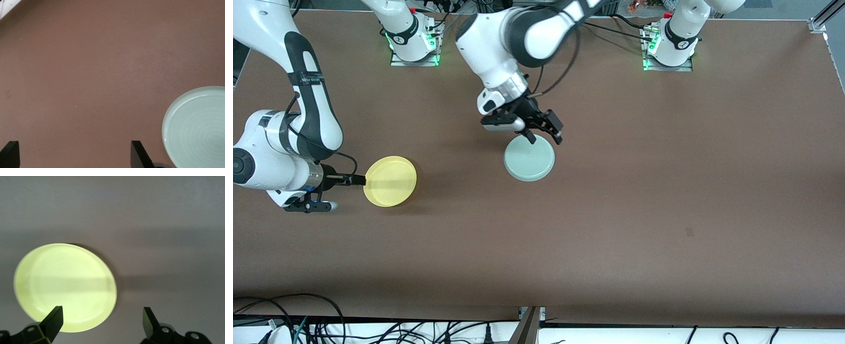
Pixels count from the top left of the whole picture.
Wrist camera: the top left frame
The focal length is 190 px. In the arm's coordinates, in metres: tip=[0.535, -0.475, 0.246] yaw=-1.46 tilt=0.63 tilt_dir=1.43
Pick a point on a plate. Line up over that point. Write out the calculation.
Plate: pixel (205, 132)
Spot straight below the gripper: (156, 109)
Gap right in the picture ≈ 0.083 m
Gap up in the picture ≈ -0.032 m
Picture right, in the arm's axes = (cos(yaw), sin(yaw)) = (cos(-1.46), sin(-1.46)) = (0.111, -0.994)
Picture up, in the arm's axes = (-sin(yaw), cos(yaw)) = (0.994, 0.111)
Move = gap right * picture right + gap up * picture up = 0.083 * (0.111, -0.994) + (-0.032) * (0.994, 0.111) = (-0.023, -0.086) m
Goal = tip + move = (0.535, -0.475) + (-0.023, -0.086) = (0.512, -0.561) m
Length of the move = sqrt((-0.023)^2 + (-0.086)^2) = 0.089 m
Lined up to begin with (within 0.02 m)? 0.089 >= 0.02, so no
